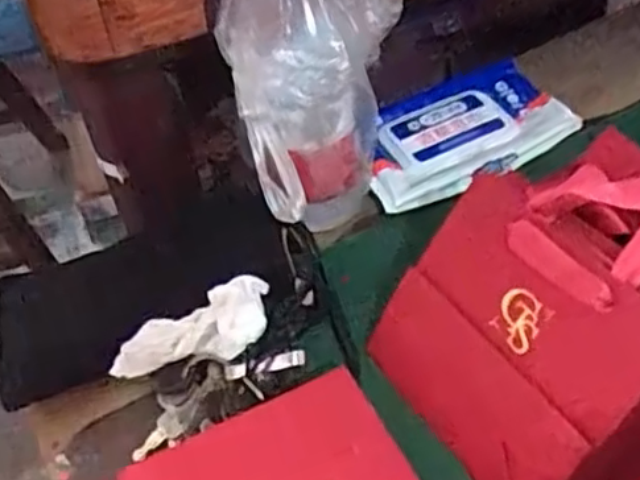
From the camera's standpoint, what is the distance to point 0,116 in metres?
1.219

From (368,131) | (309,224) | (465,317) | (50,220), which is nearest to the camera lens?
(465,317)

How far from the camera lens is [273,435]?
17.41 inches

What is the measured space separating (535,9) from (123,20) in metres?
0.304

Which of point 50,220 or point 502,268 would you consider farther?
point 50,220

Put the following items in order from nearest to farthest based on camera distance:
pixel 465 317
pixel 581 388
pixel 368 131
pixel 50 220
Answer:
pixel 581 388 < pixel 465 317 < pixel 368 131 < pixel 50 220

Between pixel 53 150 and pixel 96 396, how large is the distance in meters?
0.984

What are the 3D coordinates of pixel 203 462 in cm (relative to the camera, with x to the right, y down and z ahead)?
(-6.2, 11.8, 43.5)

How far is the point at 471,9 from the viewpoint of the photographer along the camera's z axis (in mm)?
553

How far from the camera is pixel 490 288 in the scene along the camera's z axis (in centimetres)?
44.4

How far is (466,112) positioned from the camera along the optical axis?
0.594m

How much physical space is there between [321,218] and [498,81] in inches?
7.32

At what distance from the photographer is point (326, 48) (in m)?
0.432

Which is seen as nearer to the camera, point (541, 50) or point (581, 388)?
point (581, 388)

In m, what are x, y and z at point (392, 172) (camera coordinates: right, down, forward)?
(0.052, -0.049, 0.572)

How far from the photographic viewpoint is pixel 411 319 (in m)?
0.482

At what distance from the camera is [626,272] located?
1.316ft

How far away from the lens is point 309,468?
0.430m

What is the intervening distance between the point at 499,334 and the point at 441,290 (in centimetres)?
4.1

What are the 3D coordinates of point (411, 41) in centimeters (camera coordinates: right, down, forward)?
(6.4, -14.0, 55.5)

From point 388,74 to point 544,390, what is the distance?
10.25 inches

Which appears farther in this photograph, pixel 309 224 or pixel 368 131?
pixel 309 224

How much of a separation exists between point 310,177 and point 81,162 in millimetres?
1000
